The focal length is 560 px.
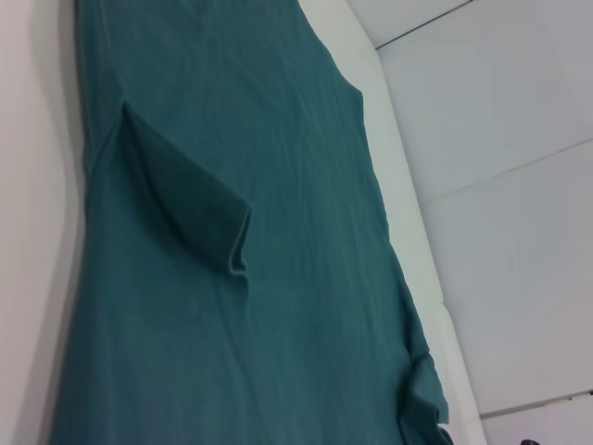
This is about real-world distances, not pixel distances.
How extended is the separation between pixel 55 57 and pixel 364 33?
37.31 inches

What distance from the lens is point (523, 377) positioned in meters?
0.838

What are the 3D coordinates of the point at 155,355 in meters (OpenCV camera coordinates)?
(-0.062, 0.059, 0.260)

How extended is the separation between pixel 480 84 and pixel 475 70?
0.112 ft

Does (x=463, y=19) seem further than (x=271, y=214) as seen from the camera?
Yes

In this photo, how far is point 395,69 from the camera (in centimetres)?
117.8

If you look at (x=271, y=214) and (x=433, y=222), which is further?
(x=433, y=222)

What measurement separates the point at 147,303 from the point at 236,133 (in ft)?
0.658

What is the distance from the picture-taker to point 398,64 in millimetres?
1176

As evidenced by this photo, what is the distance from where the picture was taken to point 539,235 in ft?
2.945

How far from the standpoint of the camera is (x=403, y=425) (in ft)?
1.744

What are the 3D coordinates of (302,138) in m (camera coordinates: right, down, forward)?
(0.012, -0.088, 0.568)

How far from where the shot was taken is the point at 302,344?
1.331 feet

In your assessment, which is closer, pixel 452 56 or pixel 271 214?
pixel 271 214

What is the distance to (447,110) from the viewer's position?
1.073 metres

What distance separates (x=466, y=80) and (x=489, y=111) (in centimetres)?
9.0

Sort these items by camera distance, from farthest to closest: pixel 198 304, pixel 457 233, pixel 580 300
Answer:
pixel 457 233
pixel 580 300
pixel 198 304

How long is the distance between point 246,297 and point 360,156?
435mm

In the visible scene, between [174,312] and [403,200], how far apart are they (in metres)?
0.686

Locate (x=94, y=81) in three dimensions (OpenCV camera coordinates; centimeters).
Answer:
(-9.6, -7.2, 28.1)

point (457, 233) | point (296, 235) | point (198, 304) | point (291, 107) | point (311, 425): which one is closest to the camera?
point (198, 304)

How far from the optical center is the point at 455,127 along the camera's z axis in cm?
105.2

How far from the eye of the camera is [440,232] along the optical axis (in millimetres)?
992
